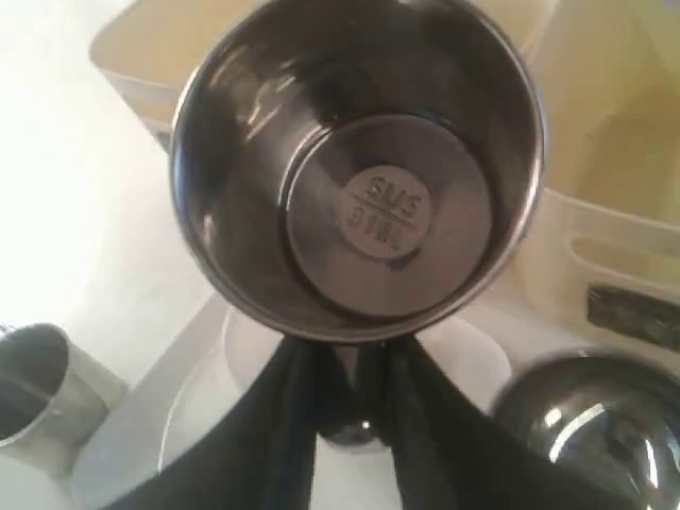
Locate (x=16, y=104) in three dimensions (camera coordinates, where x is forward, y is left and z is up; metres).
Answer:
(0.661, 0.403, 0.157)

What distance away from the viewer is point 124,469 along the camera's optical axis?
1.159 ft

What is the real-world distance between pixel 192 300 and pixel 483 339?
228 millimetres

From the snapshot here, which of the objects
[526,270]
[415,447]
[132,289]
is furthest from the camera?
[132,289]

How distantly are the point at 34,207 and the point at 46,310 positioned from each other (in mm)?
136

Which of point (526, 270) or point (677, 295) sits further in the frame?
point (526, 270)

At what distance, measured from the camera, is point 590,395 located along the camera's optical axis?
29.4 centimetres

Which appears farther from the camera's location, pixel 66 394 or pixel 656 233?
pixel 66 394

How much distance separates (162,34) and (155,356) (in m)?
0.299

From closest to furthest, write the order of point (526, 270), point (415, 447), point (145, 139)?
point (415, 447)
point (526, 270)
point (145, 139)

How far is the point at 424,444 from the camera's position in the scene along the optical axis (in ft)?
0.225

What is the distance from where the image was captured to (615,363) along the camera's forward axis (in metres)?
0.301

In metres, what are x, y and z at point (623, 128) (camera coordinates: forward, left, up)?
(0.419, -0.226, 0.081)

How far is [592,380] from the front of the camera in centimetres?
29.8

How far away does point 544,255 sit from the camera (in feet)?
1.059

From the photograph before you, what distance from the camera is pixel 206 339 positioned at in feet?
1.315

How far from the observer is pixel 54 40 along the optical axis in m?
0.747

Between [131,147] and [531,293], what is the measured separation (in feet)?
1.400

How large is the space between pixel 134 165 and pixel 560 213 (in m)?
0.423

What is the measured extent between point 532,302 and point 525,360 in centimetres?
4.1

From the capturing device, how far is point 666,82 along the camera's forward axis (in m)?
0.402

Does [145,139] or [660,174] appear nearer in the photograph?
[660,174]

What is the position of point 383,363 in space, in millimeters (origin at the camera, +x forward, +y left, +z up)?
(92, -8, -23)
